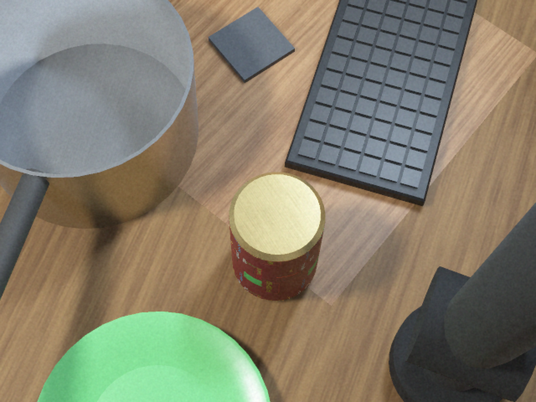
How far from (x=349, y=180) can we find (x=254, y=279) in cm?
14.0

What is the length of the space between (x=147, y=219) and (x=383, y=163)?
0.712 feet

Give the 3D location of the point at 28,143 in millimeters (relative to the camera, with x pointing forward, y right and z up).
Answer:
(809, -220, 53)

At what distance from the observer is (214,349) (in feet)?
2.374

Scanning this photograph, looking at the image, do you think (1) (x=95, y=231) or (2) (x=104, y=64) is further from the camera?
(2) (x=104, y=64)

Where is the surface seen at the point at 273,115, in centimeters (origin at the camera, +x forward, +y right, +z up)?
(82.8, 0.5, 8.1)

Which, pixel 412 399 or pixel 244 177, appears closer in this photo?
pixel 412 399

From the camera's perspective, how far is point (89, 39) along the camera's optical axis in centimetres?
84.5

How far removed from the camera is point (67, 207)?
732mm

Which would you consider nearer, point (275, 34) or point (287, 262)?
point (287, 262)

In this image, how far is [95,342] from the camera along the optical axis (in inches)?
28.43

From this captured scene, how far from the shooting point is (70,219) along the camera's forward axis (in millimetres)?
759

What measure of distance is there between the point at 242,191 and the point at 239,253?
1.90 inches

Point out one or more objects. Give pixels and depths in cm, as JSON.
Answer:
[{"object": "tile", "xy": [251, 44], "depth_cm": 85.1}]

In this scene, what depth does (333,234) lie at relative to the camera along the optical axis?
2.563 feet

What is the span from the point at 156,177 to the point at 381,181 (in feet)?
0.659

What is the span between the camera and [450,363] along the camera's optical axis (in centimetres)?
61.2

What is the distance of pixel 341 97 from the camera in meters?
0.817
